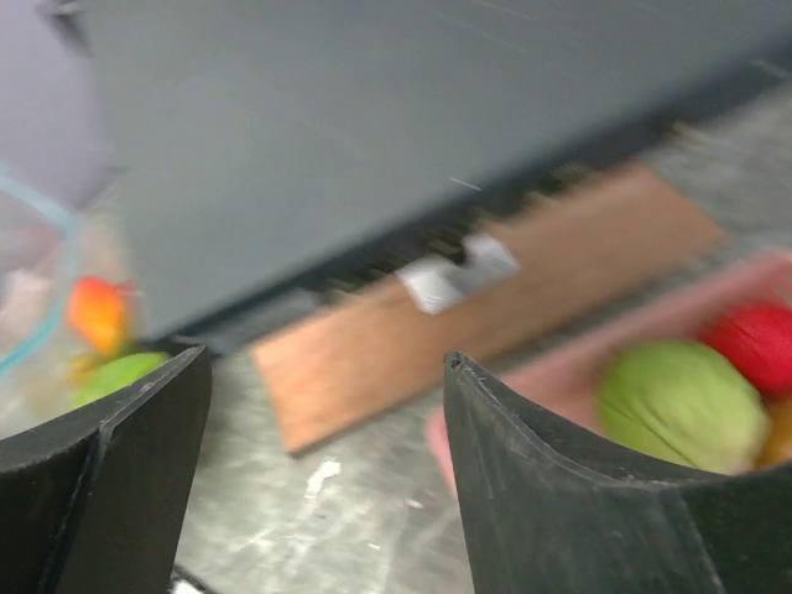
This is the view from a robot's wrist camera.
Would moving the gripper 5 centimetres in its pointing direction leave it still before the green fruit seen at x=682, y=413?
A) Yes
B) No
A) Yes
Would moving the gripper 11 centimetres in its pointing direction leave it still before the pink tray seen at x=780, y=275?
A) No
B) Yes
B) Yes
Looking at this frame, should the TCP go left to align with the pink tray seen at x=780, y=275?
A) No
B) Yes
A) No
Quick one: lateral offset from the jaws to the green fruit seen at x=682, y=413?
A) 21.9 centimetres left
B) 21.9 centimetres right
B) 21.9 centimetres right
